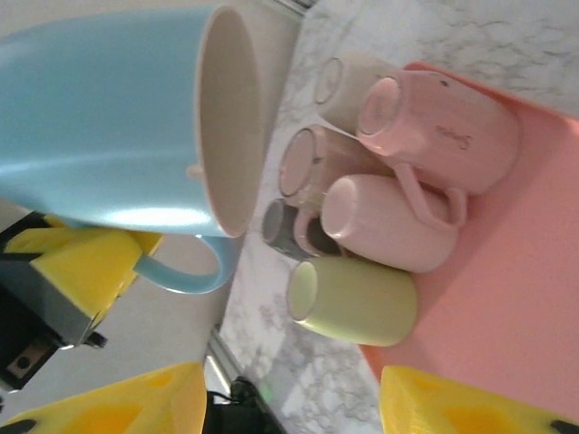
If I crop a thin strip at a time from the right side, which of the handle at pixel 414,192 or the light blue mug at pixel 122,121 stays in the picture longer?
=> the light blue mug
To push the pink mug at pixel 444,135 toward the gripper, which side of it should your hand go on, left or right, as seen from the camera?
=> right
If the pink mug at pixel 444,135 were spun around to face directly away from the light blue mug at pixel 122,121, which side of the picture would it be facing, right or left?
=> right
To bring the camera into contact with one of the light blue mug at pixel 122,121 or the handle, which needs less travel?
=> the light blue mug
